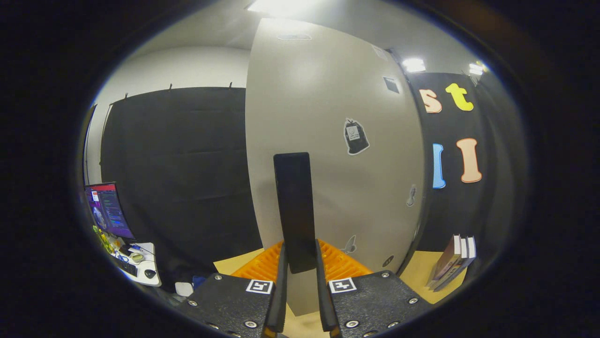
The cabinet door located at (327,141): less than 8cm from camera?
No.

Are the camera and point (236,147) separated by more than 68cm?
Yes.

Does point (217,146) appear closer to the camera than point (292,121) in this picture?
No.

